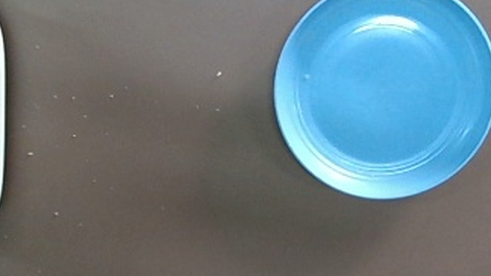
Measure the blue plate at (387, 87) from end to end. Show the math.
Real size ≈ 19.8 cm
Endpoints: (306, 168), (467, 7)
Size in pixels = √((467 − 306)² + (168 − 7)²) = 228 px
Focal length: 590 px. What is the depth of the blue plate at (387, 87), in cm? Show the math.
Depth = focal length × real size / size in pixels = 590 × 19.8 / 228 = 51.2 cm
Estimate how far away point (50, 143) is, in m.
0.564
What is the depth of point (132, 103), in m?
0.553
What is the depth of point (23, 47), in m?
0.541
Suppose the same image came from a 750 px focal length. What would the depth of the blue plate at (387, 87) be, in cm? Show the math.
Depth = focal length × real size / size in pixels = 750 × 19.8 / 228 = 65.1 cm
